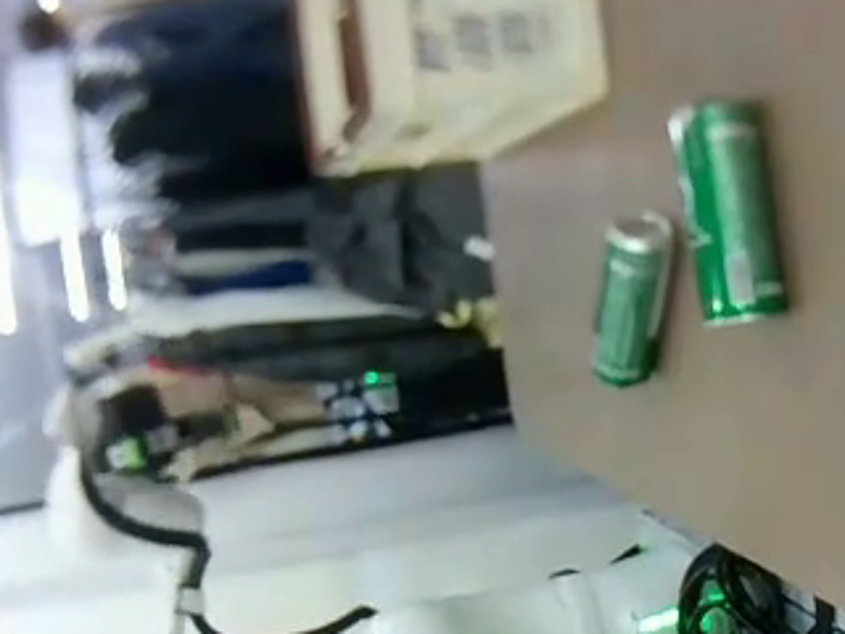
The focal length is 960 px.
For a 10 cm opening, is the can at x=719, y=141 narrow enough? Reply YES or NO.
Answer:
YES
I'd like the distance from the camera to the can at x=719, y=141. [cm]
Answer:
52.3 cm
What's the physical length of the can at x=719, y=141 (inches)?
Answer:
5.1 in
